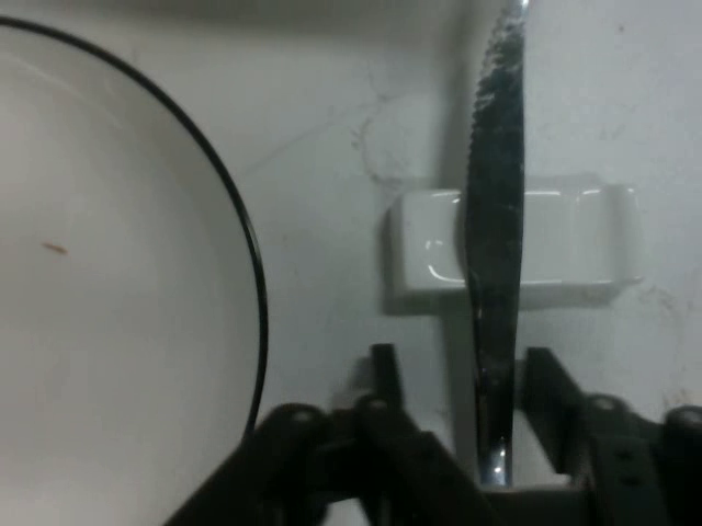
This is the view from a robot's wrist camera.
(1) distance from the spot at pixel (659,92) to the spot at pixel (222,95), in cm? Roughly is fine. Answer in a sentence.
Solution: Taking depth into account, the spot at pixel (659,92) and the spot at pixel (222,95) are 15 cm apart.
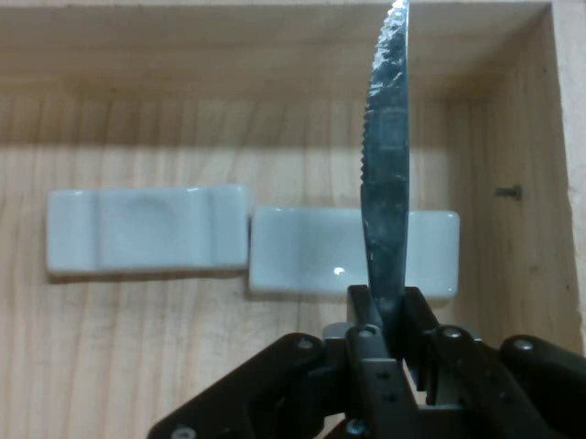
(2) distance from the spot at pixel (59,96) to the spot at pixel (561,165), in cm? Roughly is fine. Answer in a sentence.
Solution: Taking depth into account, the spot at pixel (59,96) and the spot at pixel (561,165) are 26 cm apart.
